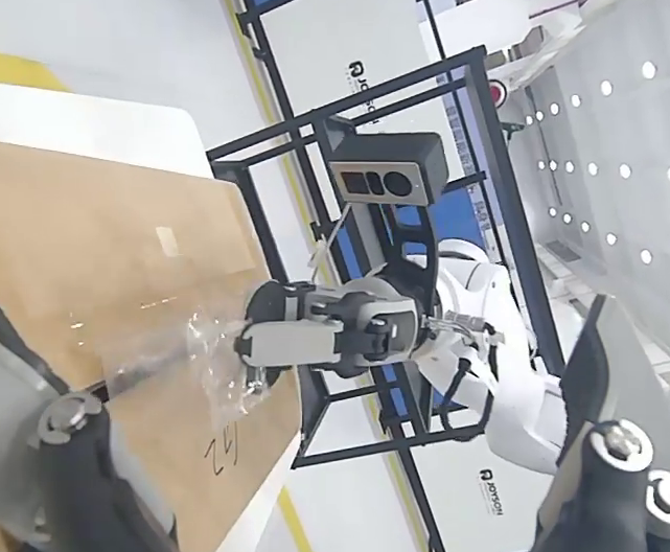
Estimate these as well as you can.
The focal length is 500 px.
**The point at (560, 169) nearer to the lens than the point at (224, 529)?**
no

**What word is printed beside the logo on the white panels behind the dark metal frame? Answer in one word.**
Joyson

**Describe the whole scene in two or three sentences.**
A robot arm with a white body and a grey and black gripper reaches over a brown cardboard surface with clear, shiny plastic on it. Behind it stands a dark metal frame, with white panels and a pale floor marked by yellow lines. Parts of another gripper show at the lower left and lower right edges, and rows of bright round lights appear at the upper right.

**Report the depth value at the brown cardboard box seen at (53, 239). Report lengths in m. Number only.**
0.23

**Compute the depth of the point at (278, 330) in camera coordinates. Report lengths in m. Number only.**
0.27

